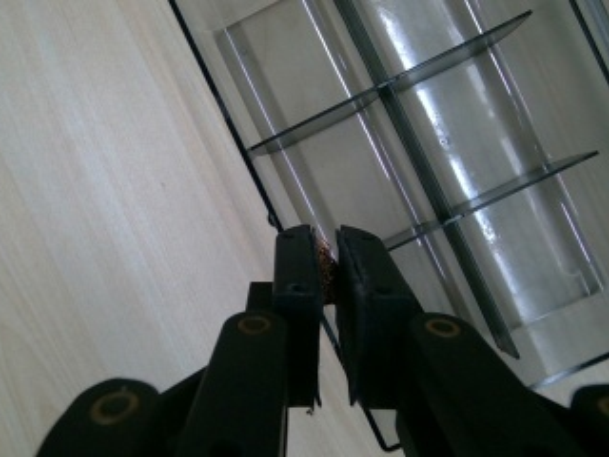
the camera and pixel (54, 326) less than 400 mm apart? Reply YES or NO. YES.
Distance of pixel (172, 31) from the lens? 19 cm.
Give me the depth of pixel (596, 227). 19 cm.
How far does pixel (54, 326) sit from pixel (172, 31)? 15 cm.
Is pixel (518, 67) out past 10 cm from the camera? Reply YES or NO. YES.
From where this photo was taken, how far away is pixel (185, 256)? 19 cm.
